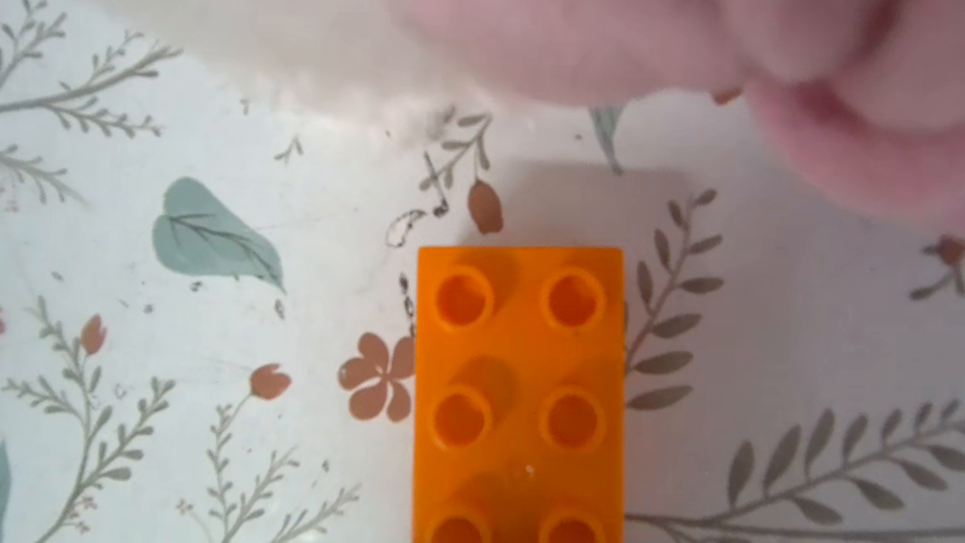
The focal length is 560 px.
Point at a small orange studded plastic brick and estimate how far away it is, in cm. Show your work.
Pixel: (520, 313)
Opposite edges: (415, 478), (623, 481)
Size in the image = sqrt((623 - 415)**2 + (481 - 478)**2) = 208 px
Real size ~ 3.2 cm
Distance = focal length * real size / size in the image = 560 * 3.2 / 208 = 8.6 cm
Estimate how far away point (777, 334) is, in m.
0.099
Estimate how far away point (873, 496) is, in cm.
9.5
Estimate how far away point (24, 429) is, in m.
0.121
